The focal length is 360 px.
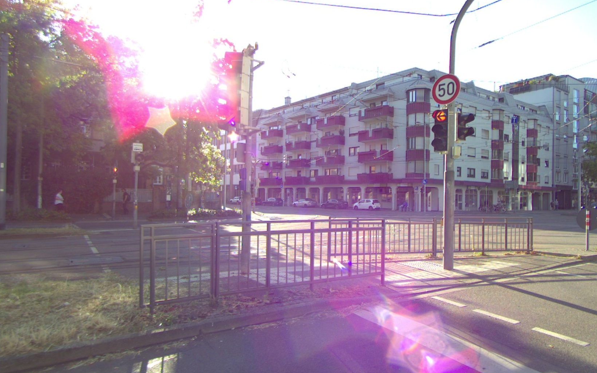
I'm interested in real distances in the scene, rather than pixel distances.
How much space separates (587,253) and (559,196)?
7504 centimetres

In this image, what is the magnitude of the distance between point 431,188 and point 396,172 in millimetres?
5037

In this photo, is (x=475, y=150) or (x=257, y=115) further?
(x=257, y=115)

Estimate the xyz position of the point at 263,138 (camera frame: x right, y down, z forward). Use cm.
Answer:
(-661, -866, 6806)

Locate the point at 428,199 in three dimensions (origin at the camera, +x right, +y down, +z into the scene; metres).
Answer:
(16.83, 1.59, 47.21)

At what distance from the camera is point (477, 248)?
9.49m

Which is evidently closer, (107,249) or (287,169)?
(107,249)

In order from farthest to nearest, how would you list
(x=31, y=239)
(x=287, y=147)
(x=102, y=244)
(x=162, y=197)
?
(x=287, y=147) → (x=162, y=197) → (x=31, y=239) → (x=102, y=244)

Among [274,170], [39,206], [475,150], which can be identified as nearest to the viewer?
[39,206]

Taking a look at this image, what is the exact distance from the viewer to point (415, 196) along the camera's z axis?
145 ft

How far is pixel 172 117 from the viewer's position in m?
24.9

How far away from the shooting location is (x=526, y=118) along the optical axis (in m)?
59.9

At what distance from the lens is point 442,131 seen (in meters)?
7.25

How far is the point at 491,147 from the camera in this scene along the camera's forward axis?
55832 mm

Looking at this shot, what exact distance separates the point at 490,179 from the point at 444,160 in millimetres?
50704

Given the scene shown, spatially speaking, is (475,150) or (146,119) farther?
(475,150)

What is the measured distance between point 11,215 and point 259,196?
57.8m

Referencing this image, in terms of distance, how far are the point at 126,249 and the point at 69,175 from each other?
17329 mm

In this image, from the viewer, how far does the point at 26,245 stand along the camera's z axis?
9.86 metres

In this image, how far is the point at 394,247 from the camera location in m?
10.3

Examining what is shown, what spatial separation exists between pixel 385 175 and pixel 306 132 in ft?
58.3

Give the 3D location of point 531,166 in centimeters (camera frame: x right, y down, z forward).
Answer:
(3786, -306, 5972)

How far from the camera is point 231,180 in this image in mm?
76718
